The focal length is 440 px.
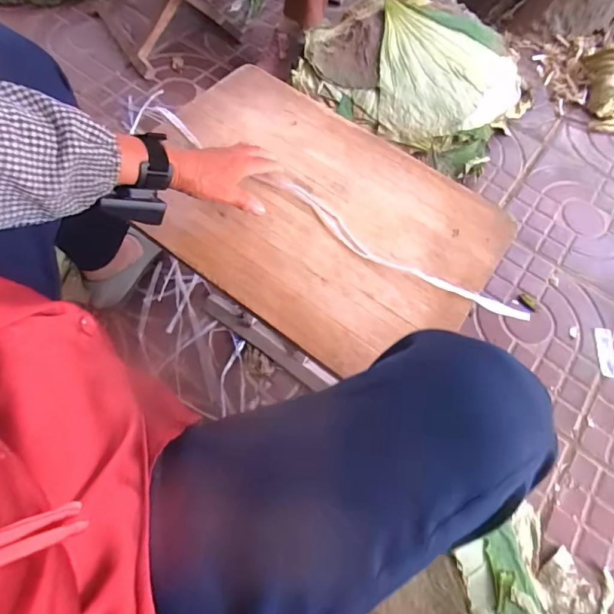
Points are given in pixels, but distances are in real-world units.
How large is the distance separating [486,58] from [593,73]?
35.0 centimetres

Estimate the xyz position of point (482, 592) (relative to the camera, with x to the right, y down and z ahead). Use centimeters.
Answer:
(23.5, 37.4, 62.6)

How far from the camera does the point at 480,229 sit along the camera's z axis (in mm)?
574

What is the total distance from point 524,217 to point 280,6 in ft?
3.038

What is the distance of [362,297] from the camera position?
0.528m

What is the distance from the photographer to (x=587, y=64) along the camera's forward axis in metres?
1.059

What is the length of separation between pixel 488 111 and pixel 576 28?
49.1 centimetres

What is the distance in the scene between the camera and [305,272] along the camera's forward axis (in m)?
0.536

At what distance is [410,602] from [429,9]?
1127 millimetres

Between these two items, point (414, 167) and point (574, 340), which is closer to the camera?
point (414, 167)

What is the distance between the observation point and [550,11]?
3.523 feet

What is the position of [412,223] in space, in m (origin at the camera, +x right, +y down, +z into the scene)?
(0.142, -0.114, 0.576)

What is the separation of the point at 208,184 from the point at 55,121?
15.7 centimetres

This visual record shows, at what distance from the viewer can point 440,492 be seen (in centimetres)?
26.4

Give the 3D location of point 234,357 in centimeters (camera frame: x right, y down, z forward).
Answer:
(-12.4, 8.3, 77.8)

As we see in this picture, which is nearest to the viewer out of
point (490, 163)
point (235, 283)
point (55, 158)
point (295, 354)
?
point (55, 158)

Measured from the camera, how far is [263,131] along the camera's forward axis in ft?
2.033

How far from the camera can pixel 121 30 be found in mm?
1039

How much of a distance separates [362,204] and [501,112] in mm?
608

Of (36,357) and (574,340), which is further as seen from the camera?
(574,340)

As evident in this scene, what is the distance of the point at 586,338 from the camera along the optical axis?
0.817 meters

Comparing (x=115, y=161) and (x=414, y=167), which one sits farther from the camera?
(x=414, y=167)

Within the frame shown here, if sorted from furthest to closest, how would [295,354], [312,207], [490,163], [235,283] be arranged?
[490,163], [295,354], [312,207], [235,283]
